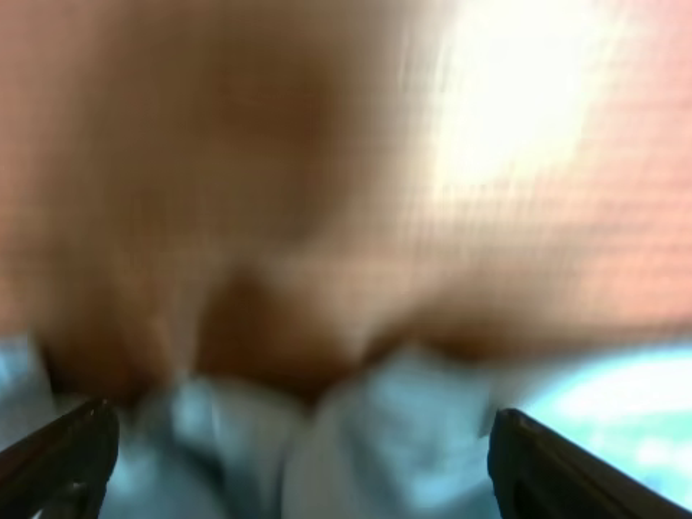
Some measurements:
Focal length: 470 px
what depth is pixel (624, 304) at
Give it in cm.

10.8 cm

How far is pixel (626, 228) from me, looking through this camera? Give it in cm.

10.2 cm

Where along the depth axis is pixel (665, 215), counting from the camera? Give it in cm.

10.1 cm

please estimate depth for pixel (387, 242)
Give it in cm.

10.4 cm

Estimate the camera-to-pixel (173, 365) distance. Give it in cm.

11.6 cm

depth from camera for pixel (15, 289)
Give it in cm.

10.9 cm

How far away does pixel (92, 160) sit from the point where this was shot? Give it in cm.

9.8 cm

